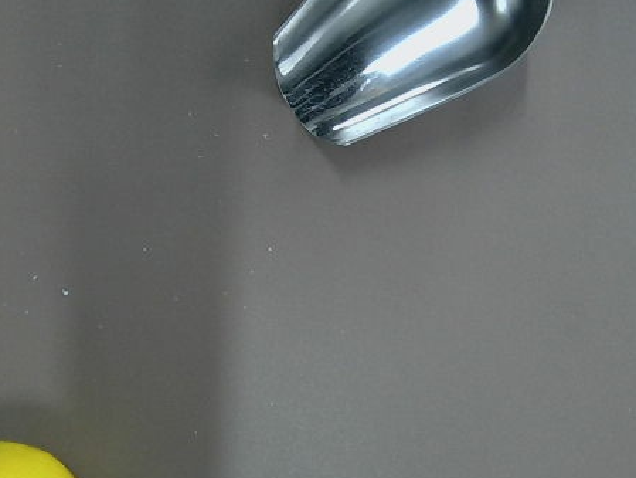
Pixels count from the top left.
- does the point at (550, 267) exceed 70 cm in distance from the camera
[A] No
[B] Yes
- [A] No
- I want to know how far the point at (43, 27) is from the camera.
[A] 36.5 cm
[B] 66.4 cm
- [A] 36.5 cm
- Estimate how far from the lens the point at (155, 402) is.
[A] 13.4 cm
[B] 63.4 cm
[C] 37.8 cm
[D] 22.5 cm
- [C] 37.8 cm
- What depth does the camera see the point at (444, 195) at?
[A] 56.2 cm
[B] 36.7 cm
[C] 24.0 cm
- [B] 36.7 cm
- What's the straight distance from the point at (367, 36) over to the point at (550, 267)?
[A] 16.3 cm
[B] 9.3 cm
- [A] 16.3 cm
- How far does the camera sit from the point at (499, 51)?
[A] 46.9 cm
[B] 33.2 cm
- [B] 33.2 cm
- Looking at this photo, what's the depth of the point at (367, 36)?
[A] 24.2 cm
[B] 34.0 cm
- [B] 34.0 cm
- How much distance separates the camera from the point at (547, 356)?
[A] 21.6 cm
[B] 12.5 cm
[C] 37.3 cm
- [C] 37.3 cm
